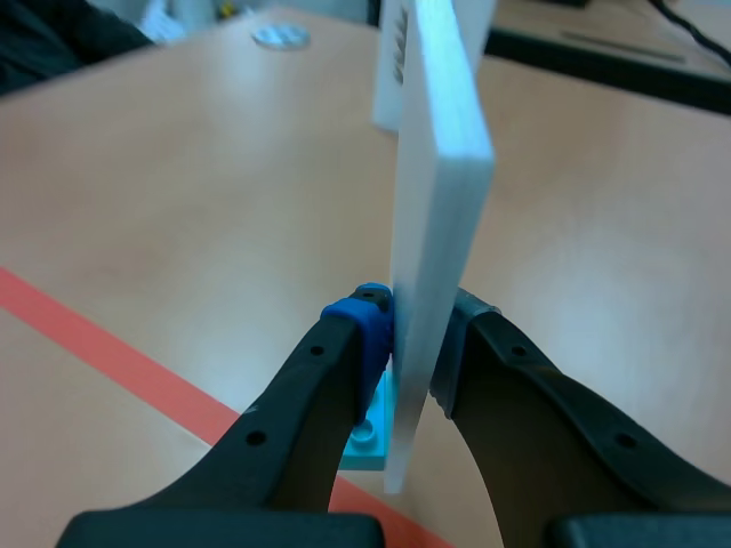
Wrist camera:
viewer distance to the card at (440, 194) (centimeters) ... 6.0
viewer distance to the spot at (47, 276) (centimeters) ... 28.7
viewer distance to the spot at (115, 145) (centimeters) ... 39.3
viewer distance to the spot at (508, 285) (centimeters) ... 30.1
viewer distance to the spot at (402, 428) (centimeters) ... 11.5
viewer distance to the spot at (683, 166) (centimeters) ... 42.4
